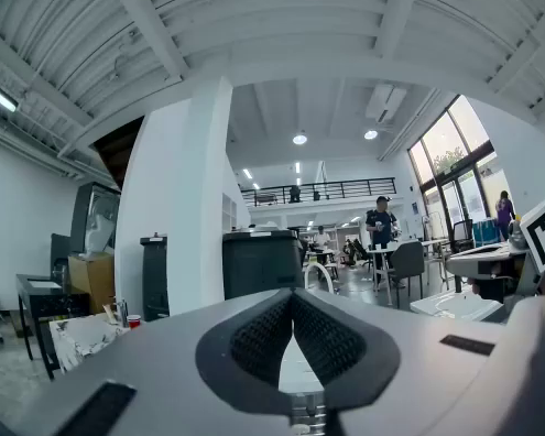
Input: Is the point at x=252, y=183 nearer to the point the photo was taken from than the point at x=296, y=121? (yes/no)
Output: No
Input: Work out how far the point at x=287, y=129 is from the camera's viewpoint. A rough figure will do.
Output: Approx. 6.6 m
Input: Work out how far the point at x=444, y=214 is from the camera's viewpoint. A rough figure will do.
Output: Approx. 3.8 m
